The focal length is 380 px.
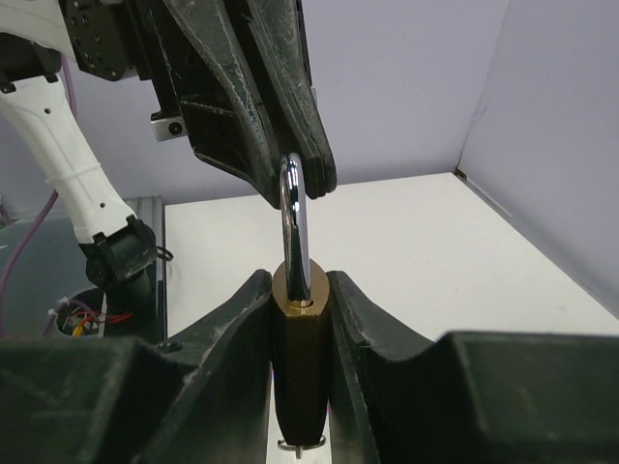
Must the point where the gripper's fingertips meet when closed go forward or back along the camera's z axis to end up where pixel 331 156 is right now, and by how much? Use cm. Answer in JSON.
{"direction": "back", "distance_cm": 3.2}

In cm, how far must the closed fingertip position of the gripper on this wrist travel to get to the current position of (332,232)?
60.7

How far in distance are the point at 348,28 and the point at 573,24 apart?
1.286ft

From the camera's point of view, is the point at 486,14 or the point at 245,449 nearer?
the point at 245,449

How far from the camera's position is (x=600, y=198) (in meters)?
0.657

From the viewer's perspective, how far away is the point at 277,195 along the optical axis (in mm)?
126

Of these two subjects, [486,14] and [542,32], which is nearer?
[542,32]

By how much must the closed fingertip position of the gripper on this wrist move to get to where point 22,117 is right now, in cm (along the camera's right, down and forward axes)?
(-30.4, -13.9, 25.6)

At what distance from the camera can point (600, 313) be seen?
0.622m

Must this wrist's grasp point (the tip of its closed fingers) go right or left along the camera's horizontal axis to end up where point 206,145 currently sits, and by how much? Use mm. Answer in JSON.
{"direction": "left", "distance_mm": 41}

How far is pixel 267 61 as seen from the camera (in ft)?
0.403

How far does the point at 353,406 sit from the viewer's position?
0.231 ft

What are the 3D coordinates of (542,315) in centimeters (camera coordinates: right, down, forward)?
(38.3, 14.1, 61.3)

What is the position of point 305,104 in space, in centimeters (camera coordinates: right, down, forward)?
(-0.1, -4.0, 12.1)

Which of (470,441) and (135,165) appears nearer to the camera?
(470,441)

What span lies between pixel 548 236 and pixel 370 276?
0.400m

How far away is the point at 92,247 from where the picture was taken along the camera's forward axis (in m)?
0.473

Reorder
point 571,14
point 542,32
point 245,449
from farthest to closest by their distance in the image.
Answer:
1. point 542,32
2. point 571,14
3. point 245,449

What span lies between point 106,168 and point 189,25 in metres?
0.726

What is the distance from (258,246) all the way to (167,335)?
0.233 metres

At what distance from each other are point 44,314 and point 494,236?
32.09 inches

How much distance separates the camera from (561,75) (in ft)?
2.270

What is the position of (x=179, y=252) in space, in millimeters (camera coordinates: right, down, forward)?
(-230, 43, 683)

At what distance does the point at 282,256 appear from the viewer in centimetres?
69.0

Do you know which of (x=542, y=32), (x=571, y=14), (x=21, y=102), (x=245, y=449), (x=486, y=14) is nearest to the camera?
(x=245, y=449)

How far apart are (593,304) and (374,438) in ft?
2.465

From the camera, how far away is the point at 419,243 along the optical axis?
2.439ft
